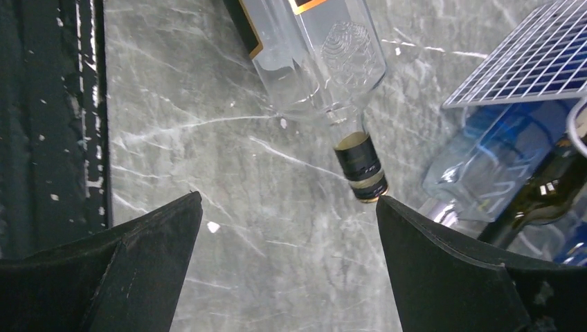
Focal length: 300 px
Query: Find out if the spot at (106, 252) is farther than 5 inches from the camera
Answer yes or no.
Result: No
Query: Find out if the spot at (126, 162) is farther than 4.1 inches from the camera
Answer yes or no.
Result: Yes
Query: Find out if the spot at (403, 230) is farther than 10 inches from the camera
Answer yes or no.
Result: No
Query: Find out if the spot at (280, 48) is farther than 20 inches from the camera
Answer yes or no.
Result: No
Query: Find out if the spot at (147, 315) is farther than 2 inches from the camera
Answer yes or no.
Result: Yes
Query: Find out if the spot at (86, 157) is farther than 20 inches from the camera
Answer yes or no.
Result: No
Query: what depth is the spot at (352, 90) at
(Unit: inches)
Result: 7.1 inches
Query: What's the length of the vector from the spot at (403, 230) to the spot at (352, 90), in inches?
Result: 3.9 inches
